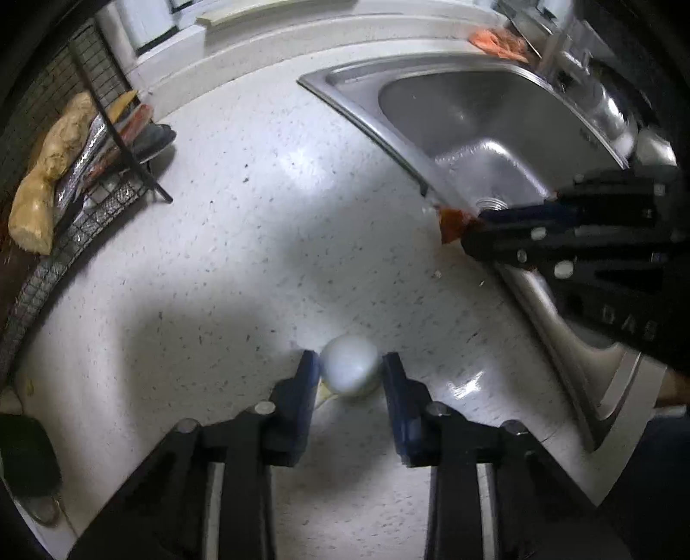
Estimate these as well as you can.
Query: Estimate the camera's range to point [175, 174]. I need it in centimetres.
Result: 13.4 centimetres
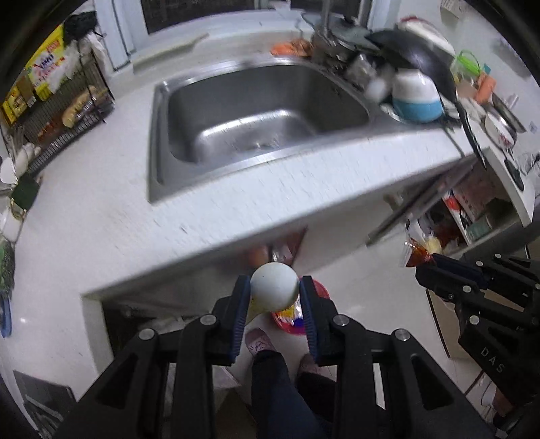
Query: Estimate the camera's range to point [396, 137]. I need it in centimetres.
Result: 29.6 centimetres
